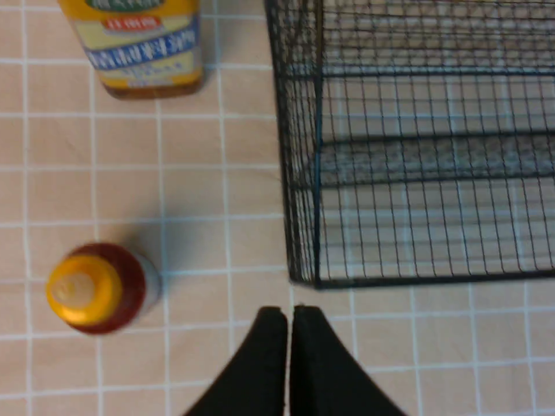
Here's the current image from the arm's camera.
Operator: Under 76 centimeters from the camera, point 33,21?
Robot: Yes
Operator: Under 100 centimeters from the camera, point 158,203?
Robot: Yes
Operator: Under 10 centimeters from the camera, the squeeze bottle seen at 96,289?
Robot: No
